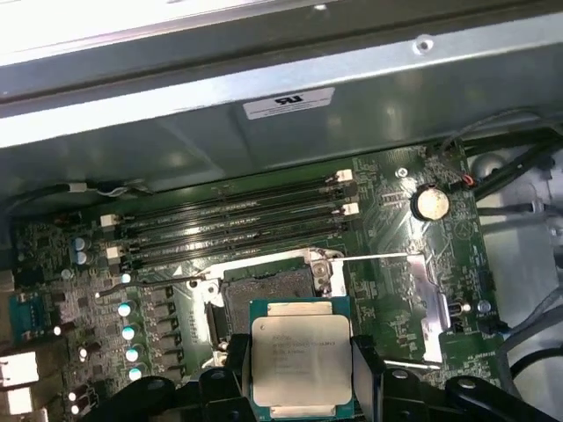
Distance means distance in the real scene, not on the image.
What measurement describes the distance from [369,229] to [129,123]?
0.174 m

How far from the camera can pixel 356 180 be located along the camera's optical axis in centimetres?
22.7

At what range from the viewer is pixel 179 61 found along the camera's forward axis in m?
0.080

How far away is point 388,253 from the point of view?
0.739ft

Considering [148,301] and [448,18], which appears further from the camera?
[148,301]

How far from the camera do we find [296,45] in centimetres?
8.1

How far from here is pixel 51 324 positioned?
0.745 feet

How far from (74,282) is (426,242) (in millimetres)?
232

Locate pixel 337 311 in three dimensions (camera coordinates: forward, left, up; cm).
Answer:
(15.7, -2.6, -4.4)

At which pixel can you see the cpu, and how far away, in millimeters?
[297,351], 151 millimeters

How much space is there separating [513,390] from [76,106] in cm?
26.8

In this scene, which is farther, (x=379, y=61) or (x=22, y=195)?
(x=22, y=195)

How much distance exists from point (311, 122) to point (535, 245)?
0.642 feet

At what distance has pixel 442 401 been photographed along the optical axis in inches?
4.18

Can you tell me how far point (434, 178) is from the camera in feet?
0.744

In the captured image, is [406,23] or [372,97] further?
[372,97]

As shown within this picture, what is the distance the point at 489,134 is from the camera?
238mm

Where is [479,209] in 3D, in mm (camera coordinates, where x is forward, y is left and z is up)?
(238, -138, 4)
